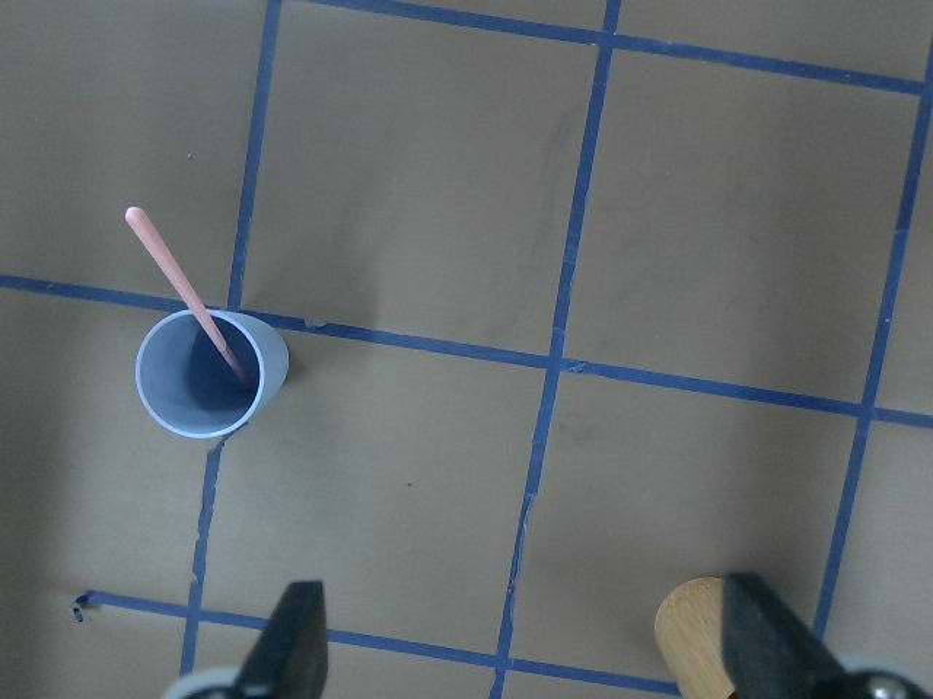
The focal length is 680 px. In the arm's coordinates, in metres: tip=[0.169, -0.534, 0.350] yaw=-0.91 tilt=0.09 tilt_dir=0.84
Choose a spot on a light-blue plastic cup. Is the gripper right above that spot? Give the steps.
Light-blue plastic cup: at (190, 389)
Spot straight below the gripper: (495, 415)
Gap right in the image ≈ -0.208 m
Gap up in the image ≈ 0.029 m
Image right, in the arm's axes = (cos(yaw), sin(yaw)) = (cos(-0.91), sin(-0.91)) = (0.614, -0.790)
Image up, in the arm's axes = (-sin(yaw), cos(yaw)) = (0.790, 0.614)
Move = gap right · image right + gap up · image up = -0.208 · (0.614, -0.790) + 0.029 · (0.790, 0.614) = (-0.105, 0.182) m
New position = tip + move = (0.169, -0.534) + (-0.105, 0.182) = (0.064, -0.352) m
Length of the move = √((-0.105)² + 0.182²) = 0.210 m
Lined up (within 0.02 m)? 0.210 ≥ 0.02, so no
